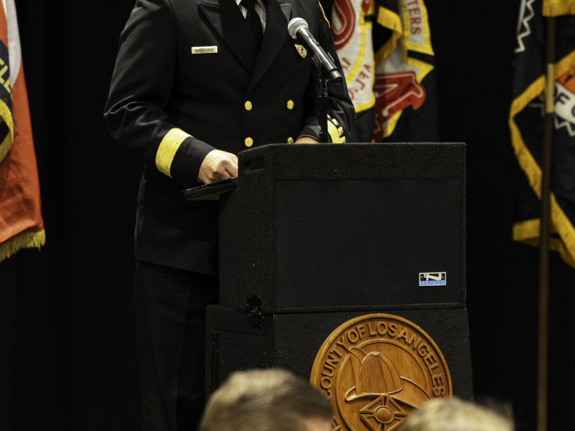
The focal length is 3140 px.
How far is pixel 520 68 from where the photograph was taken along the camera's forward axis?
38.5ft

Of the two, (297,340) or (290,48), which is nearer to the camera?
(297,340)

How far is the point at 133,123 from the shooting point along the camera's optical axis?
7461mm

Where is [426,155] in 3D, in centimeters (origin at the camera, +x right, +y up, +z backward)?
(30, 13, -682)

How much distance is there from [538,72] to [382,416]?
5.26 meters

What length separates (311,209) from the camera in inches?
260

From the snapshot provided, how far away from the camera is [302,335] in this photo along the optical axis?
258 inches

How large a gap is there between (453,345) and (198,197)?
0.73 m

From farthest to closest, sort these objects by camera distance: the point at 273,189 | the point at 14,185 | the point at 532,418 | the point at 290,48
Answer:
the point at 532,418, the point at 14,185, the point at 290,48, the point at 273,189

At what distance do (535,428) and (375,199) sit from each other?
6.19 metres

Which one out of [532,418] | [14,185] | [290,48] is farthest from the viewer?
[532,418]

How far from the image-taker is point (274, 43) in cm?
766

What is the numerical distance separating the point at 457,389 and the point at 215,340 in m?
0.63

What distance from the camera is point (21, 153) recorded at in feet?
33.8

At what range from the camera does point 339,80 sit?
24.1 ft

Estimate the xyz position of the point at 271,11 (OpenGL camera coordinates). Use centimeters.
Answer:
(-4, 51, -776)

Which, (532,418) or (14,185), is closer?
(14,185)

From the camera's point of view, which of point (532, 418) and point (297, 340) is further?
point (532, 418)

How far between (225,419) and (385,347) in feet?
6.63

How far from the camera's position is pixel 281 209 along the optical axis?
6557mm

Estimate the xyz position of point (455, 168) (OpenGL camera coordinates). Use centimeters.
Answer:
(37, 10, -689)

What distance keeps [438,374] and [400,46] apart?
4880 millimetres

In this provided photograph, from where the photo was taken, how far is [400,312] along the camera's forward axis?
22.2ft
